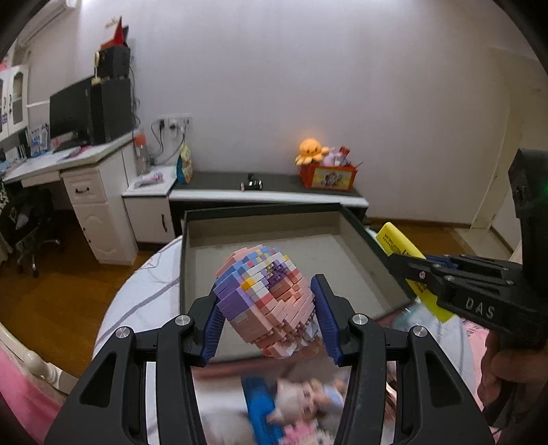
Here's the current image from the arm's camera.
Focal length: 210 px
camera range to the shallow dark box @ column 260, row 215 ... 1.2 ft
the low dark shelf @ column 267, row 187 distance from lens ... 4.0 ft
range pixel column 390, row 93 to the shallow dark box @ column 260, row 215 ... 4.9 ft
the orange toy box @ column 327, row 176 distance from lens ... 4.1 ft
